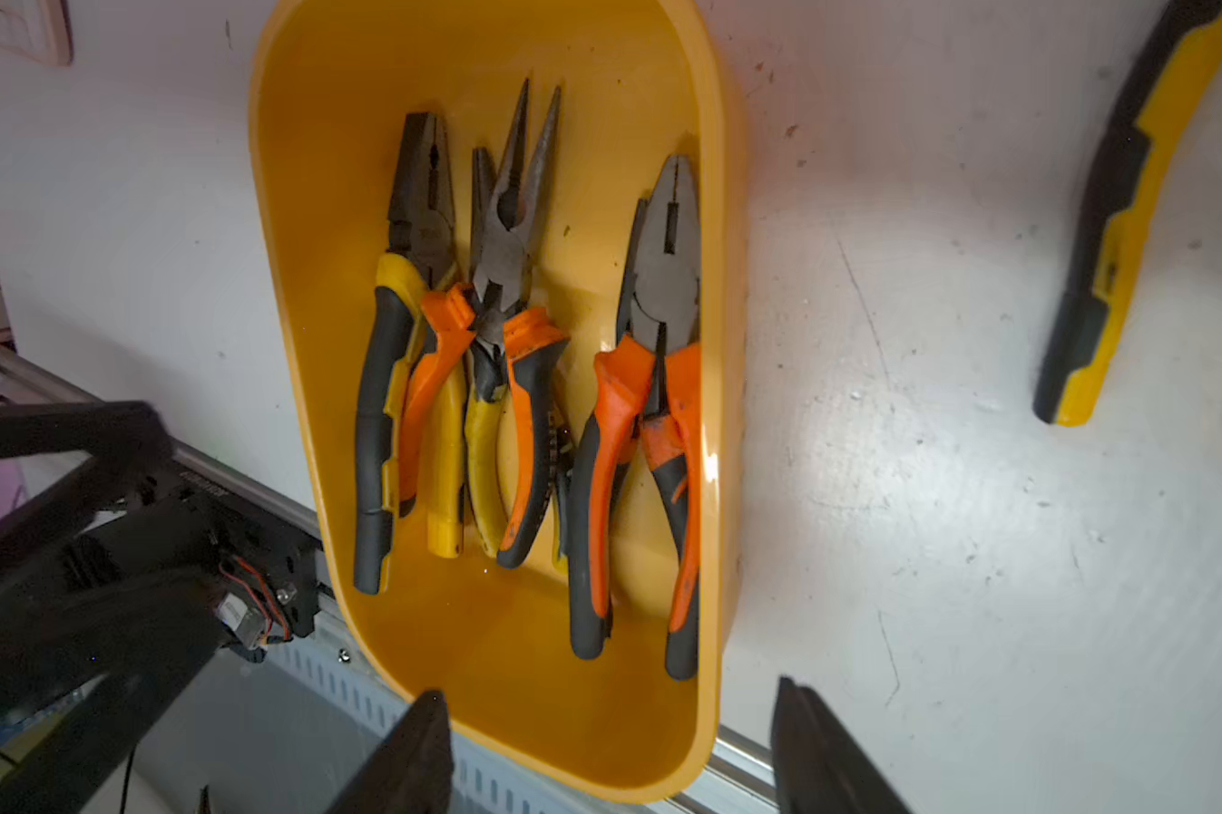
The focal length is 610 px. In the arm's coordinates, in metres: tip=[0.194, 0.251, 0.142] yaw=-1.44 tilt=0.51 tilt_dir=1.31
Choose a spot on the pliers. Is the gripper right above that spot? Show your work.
Pliers: pixel (647, 374)
Going straight down, the gripper lands at: (810, 434)
Offset right in the picture ≈ -0.049 m
Offset up in the picture ≈ 0.021 m
Picture right, in the arm's axes = (cos(yaw), sin(yaw)) = (cos(-1.44), sin(-1.44)) = (0.130, -0.991)
Picture up, in the arm's axes = (-sin(yaw), cos(yaw)) = (0.991, 0.130)
Move = offset right × picture right + offset up × picture up = -0.049 × (0.130, -0.991) + 0.021 × (0.991, 0.130) = (0.014, 0.051) m
Goal = tip + move = (0.194, 0.251) + (0.014, 0.051) = (0.208, 0.302) m
Length of the move = √(0.014² + 0.051²) = 0.053 m
Lined up (within 0.02 m)? 0.053 ≥ 0.02, so no
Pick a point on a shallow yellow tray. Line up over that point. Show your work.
Shallow yellow tray: pixel (424, 24)
Going straight down, the gripper lands at: (810, 434)
Offset right in the picture ≈ -0.126 m
Offset up in the picture ≈ 0.123 m
Picture right, in the arm's axes = (cos(yaw), sin(yaw)) = (cos(-1.44), sin(-1.44)) = (0.130, -0.991)
Picture up, in the arm's axes = (-sin(yaw), cos(yaw)) = (0.991, 0.130)
Move = offset right × picture right + offset up × picture up = -0.126 × (0.130, -0.991) + 0.123 × (0.991, 0.130) = (0.106, 0.141) m
Goal = tip + move = (0.194, 0.251) + (0.106, 0.141) = (0.300, 0.392) m
Length of the move = √(0.106² + 0.141²) = 0.176 m
Already lined up (within 0.02 m)? 0.176 ≥ 0.02, so no
